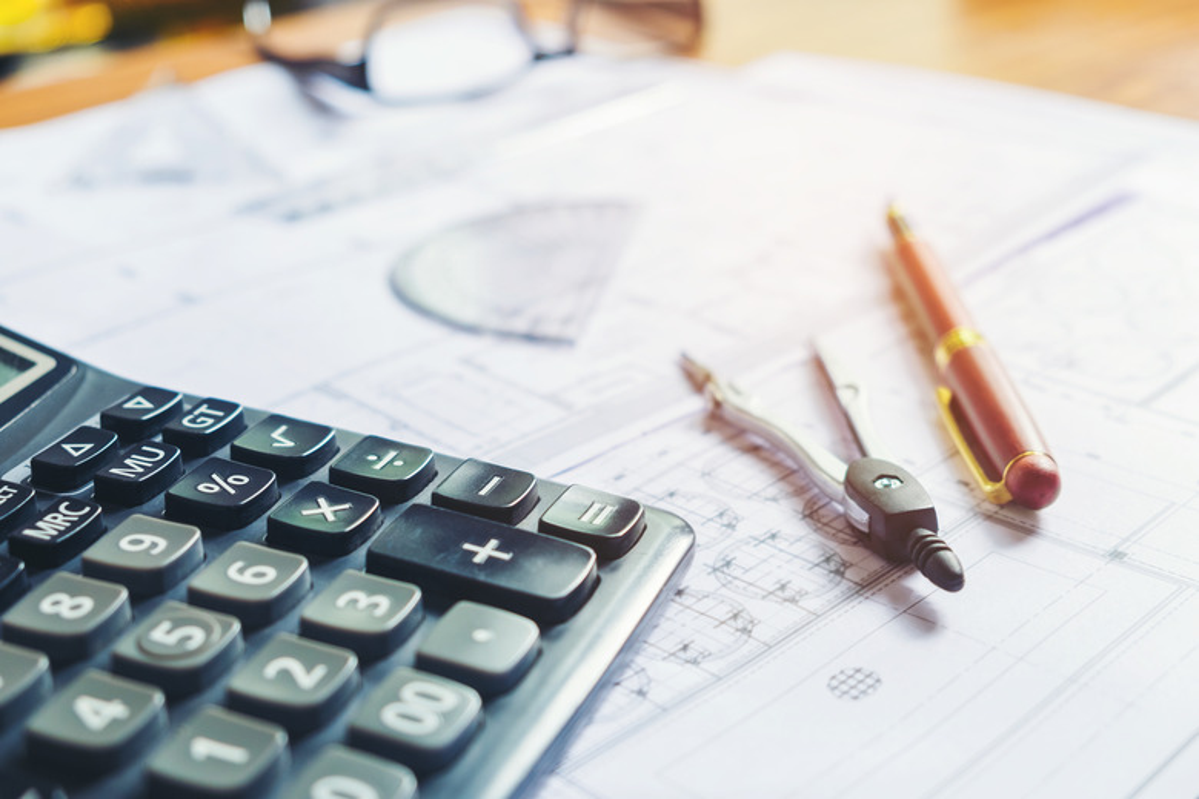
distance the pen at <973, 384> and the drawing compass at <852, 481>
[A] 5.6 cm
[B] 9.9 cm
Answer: A
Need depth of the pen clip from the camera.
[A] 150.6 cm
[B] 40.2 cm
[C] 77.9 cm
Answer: B
